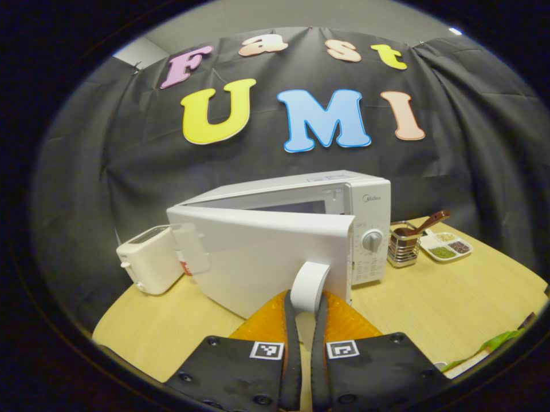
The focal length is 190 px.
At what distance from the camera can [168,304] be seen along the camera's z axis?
376mm

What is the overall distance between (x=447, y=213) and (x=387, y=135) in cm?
52.9

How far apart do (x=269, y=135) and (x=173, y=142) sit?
420 millimetres

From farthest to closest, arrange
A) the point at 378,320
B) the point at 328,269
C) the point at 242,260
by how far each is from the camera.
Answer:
1. the point at 378,320
2. the point at 242,260
3. the point at 328,269

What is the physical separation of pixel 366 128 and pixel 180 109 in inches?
32.58

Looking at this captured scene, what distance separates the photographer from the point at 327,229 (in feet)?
0.406

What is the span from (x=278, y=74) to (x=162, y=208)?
832 mm

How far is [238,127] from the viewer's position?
2.127 ft

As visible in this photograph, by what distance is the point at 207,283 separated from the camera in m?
0.305

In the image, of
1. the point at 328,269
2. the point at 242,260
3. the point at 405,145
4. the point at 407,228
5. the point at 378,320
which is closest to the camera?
the point at 328,269

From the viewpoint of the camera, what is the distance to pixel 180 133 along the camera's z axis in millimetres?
653

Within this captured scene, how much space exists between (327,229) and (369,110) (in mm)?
784

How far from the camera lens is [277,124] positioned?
652 mm

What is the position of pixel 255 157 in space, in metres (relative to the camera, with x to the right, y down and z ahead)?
(-0.079, -0.211, 0.676)

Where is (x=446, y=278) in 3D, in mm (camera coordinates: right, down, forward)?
(413, 208, 268)

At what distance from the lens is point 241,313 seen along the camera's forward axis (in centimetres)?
27.9

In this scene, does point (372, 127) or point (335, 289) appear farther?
point (372, 127)

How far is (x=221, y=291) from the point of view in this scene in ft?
0.906

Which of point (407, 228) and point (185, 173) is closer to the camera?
point (407, 228)

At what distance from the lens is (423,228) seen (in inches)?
12.59

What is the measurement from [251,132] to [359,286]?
26.98 inches

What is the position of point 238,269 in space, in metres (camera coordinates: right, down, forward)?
(-0.045, 0.084, 0.202)

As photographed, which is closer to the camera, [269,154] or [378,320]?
[378,320]
